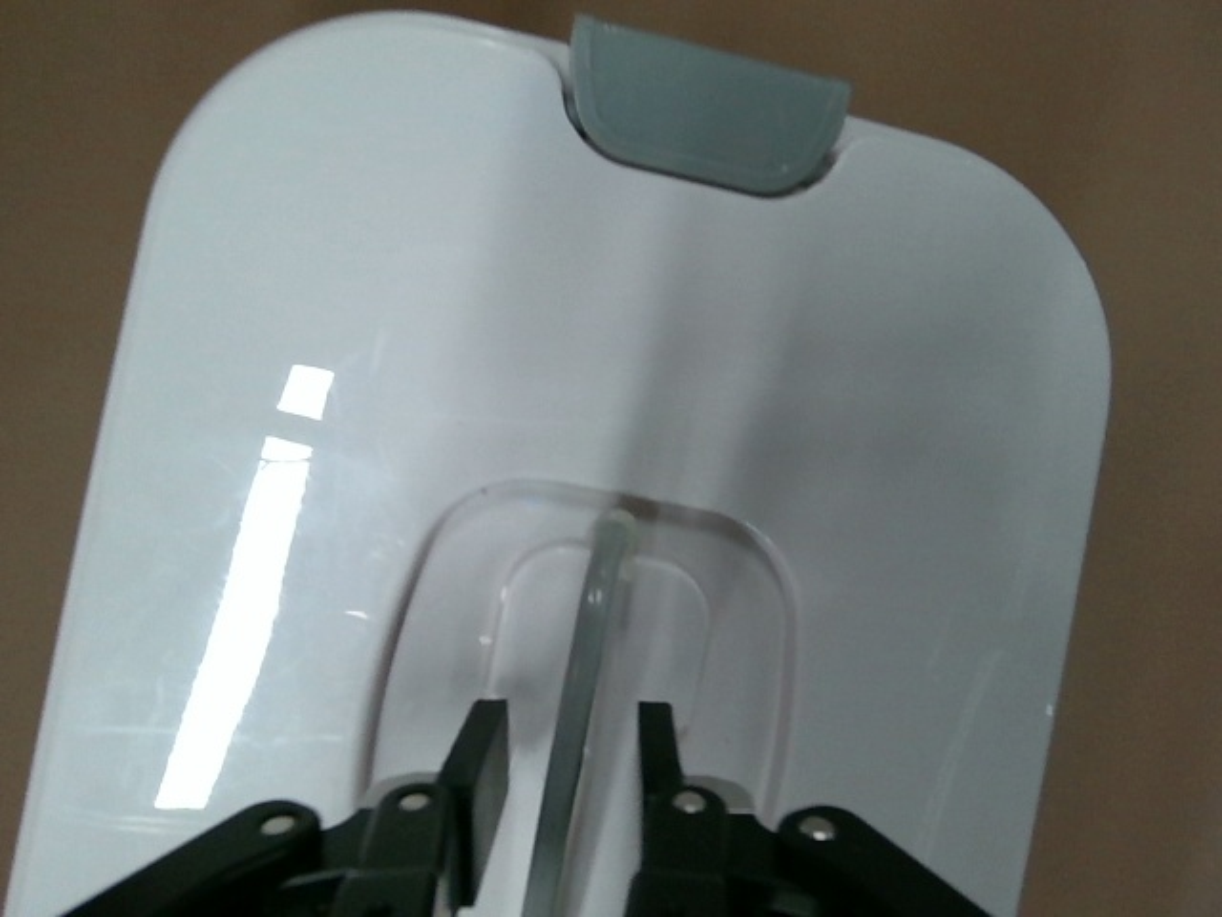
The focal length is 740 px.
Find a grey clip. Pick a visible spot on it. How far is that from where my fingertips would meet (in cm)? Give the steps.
Where the fingertips would meet: pixel (570, 746), depth ≈ 16.4 cm
Grey clip: pixel (659, 104), depth ≈ 20.0 cm
Ahead = object depth − fingertip depth = 20.0 − 16.4 = 3.6 cm
Right of the fingertips ≈ 2.2 cm
Down from the fingertips ≈ -16.0 cm
Distance = √(ahead² + right² + down²) = √(3.6² + 2.2² + (-16.0)²) = 16.5 cm
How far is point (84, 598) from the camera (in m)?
0.179
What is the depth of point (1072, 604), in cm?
22.6
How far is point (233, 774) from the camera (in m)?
0.188
